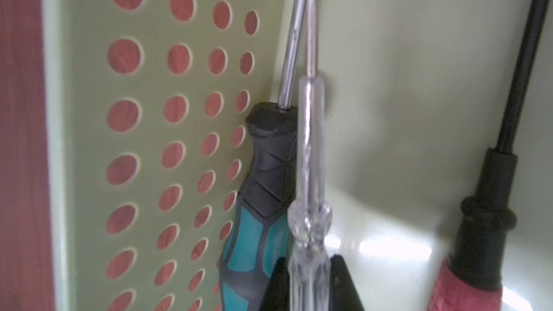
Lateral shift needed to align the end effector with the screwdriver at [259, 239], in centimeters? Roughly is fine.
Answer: From here, 2 cm left.
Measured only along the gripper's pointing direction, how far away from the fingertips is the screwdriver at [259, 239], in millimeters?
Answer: 15 mm along the approach axis.
